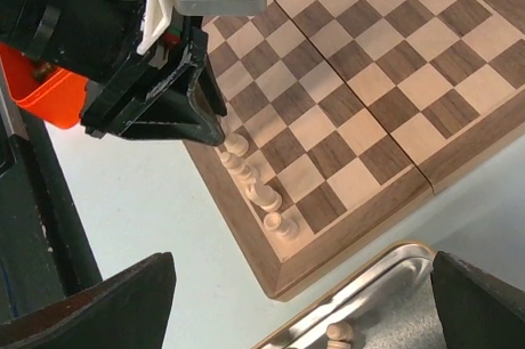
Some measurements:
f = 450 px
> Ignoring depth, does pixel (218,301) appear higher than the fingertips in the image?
No.
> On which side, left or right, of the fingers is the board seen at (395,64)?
Right.
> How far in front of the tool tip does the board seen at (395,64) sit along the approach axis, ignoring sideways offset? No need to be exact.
About 0.23 metres.
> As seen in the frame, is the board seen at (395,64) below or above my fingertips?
Above.
